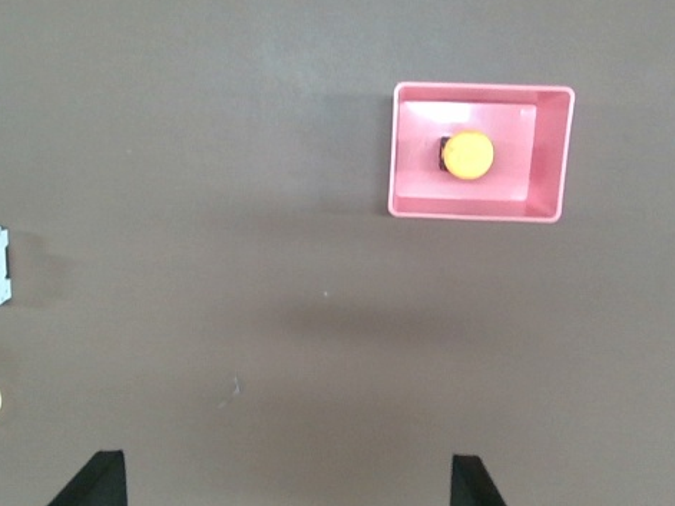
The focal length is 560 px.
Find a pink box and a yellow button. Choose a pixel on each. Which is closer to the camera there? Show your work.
Pink box: at (525, 121), depth ≈ 51.2 cm
Yellow button: at (467, 154), depth ≈ 44.3 cm
Depths: 44.3 < 51.2
Closer to the camera: yellow button
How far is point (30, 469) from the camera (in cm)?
62.9
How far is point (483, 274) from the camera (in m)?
0.55
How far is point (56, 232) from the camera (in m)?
0.56
